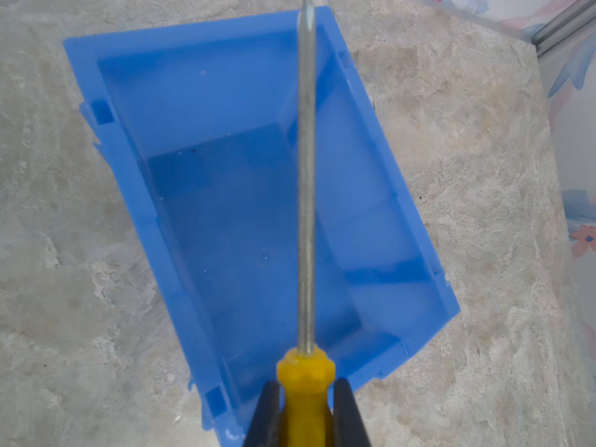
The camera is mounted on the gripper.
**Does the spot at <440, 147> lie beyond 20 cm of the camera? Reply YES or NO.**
YES

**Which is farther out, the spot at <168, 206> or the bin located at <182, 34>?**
the spot at <168, 206>

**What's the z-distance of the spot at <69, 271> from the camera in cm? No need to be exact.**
roughly 22 cm

